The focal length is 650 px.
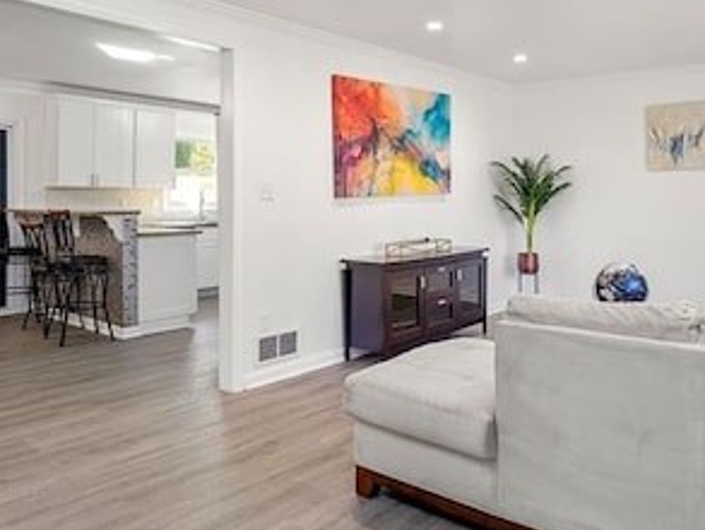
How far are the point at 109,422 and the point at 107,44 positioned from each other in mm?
3068

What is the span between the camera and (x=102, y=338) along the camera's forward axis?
20.1 feet

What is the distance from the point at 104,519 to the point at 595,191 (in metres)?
5.46

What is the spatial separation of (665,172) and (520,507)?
15.8ft

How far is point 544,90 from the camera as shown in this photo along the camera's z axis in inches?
265

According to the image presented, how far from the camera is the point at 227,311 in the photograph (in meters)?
4.34

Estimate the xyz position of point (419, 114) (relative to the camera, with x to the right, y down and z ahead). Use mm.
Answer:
(616, -1360, 5723)

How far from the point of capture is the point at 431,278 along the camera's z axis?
17.5 feet

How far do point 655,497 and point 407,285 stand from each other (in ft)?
10.6

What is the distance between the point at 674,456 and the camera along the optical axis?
190 cm

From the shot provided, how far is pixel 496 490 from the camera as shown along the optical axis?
2.31 metres

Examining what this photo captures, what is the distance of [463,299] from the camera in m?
5.80

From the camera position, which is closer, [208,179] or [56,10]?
[56,10]

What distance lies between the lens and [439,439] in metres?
2.43

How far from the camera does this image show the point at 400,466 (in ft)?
8.53

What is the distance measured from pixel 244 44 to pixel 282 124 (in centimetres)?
59

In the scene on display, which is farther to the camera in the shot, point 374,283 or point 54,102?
point 54,102

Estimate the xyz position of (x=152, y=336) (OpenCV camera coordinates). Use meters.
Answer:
(-1.85, 0.64, 6.20)

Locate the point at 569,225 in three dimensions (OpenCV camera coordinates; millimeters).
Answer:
(2283, -431, 6702)

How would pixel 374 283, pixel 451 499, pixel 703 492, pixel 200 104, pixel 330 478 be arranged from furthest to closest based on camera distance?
pixel 200 104
pixel 374 283
pixel 330 478
pixel 451 499
pixel 703 492

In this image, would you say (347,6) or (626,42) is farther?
(626,42)

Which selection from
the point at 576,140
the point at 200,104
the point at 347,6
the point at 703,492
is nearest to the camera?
the point at 703,492

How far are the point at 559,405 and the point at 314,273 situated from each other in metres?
2.96
